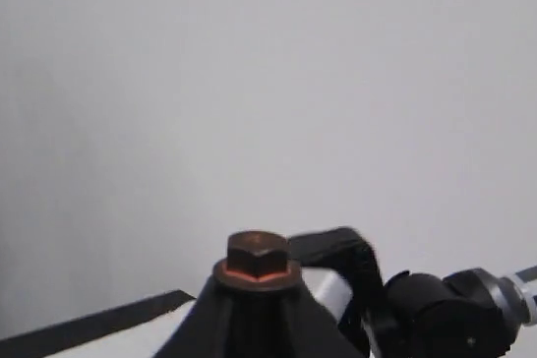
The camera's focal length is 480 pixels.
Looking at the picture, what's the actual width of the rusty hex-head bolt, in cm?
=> 1.4 cm
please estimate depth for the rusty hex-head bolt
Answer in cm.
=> 11.1 cm
